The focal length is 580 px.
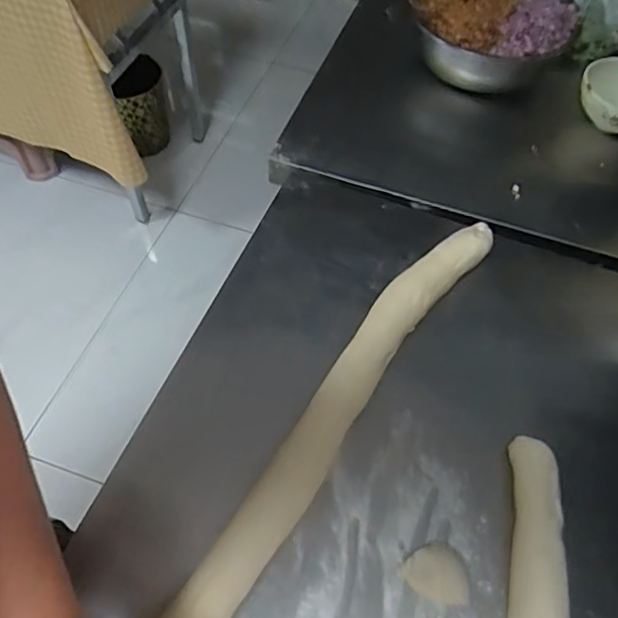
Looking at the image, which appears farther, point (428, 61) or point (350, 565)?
point (428, 61)

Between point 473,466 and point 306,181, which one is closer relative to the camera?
point 473,466

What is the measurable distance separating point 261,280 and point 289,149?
223mm

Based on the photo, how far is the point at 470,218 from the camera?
711 mm

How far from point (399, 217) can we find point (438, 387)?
24.0 cm

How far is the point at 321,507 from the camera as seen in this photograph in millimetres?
510

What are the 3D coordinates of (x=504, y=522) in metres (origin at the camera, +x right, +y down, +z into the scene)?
(0.175, 0.190, 0.511)

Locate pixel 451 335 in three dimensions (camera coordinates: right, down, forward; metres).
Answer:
(0.152, 0.029, 0.612)

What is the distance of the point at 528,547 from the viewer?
1.578 feet

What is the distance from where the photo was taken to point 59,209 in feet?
6.092

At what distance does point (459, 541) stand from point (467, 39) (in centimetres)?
67.0

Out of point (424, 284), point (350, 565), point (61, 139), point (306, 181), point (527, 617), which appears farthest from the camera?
point (61, 139)

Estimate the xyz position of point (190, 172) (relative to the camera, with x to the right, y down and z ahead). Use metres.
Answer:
(-0.388, -0.450, 1.915)

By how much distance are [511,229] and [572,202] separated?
189mm

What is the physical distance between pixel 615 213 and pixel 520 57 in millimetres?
248

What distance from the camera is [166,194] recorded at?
6.340 ft

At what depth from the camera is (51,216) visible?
1864 mm

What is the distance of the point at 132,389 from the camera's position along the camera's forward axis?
1552 millimetres

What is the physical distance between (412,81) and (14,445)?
0.768m

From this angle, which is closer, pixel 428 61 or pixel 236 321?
pixel 236 321

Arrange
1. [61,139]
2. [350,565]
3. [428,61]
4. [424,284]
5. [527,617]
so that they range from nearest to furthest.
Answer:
[527,617]
[350,565]
[424,284]
[428,61]
[61,139]

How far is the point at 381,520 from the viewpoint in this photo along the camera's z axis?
51.4 centimetres

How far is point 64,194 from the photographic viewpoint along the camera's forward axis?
6.023 feet
